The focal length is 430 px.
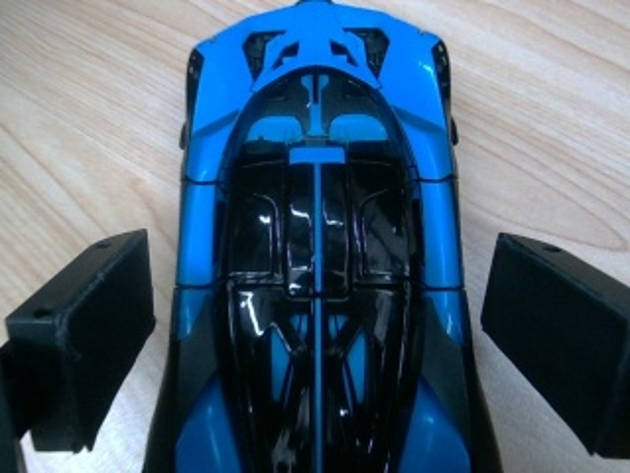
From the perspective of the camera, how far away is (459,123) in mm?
130

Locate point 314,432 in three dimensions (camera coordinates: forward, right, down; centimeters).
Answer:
(6.9, 0.0, 3.2)

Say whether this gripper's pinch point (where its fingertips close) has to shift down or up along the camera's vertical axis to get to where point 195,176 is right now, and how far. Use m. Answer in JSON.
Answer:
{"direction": "up", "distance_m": 0.020}

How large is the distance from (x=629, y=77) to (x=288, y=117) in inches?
4.17

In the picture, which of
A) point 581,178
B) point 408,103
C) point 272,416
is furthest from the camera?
point 581,178

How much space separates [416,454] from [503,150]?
0.288ft

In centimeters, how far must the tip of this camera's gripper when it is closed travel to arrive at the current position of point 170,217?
4.3

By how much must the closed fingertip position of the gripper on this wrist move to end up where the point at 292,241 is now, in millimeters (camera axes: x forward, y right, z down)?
(-35, -2, -6)

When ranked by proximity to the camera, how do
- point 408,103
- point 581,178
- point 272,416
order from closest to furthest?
point 272,416, point 408,103, point 581,178

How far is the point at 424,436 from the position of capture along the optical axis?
8.0 centimetres

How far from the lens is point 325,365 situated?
0.07 meters

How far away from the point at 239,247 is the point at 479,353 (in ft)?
0.22

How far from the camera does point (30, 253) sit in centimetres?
11.7

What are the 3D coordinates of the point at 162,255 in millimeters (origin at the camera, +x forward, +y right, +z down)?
(117, -43, 5)

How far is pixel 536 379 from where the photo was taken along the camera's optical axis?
0.08 m

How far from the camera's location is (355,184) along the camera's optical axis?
86 mm

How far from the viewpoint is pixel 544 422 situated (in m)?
0.11

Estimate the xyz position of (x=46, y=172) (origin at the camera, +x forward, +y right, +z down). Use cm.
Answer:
(12.5, -8.3, -2.0)

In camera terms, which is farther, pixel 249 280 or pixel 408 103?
pixel 408 103

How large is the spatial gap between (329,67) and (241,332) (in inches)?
2.73

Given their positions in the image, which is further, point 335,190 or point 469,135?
point 469,135

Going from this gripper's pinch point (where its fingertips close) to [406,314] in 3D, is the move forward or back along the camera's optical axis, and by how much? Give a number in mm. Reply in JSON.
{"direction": "back", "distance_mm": 25}

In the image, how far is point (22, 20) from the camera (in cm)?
14.2

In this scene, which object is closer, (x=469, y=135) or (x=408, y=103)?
(x=408, y=103)

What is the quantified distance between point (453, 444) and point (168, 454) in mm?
48

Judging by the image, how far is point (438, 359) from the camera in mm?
84

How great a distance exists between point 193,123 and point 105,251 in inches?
1.60
